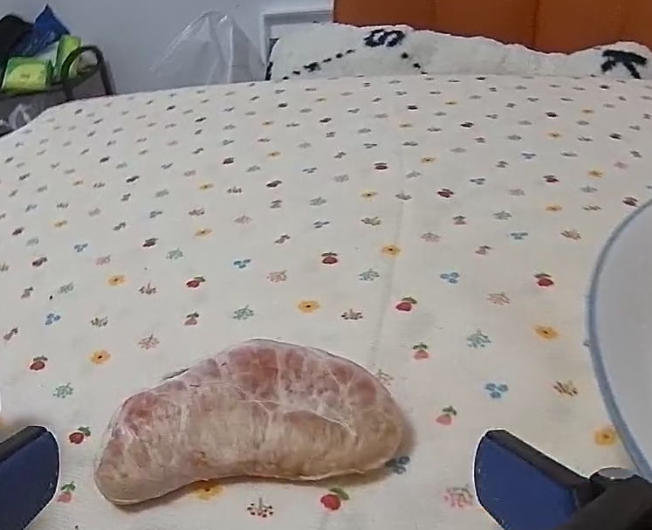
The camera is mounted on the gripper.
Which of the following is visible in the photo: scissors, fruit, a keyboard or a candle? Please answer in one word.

Fruit

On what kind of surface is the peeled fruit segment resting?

A patterned cream cloth

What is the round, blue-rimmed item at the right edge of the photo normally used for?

Holding or serving food

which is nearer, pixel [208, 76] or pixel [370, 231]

pixel [370, 231]

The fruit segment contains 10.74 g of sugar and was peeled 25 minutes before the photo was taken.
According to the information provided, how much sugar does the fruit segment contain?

The fruit segment contains 10.74 g of sugar.

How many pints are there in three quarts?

Six pints

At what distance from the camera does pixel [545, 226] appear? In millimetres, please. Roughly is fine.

around 271 millimeters

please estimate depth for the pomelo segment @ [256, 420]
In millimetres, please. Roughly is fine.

around 181 millimeters

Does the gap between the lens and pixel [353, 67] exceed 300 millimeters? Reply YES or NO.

YES

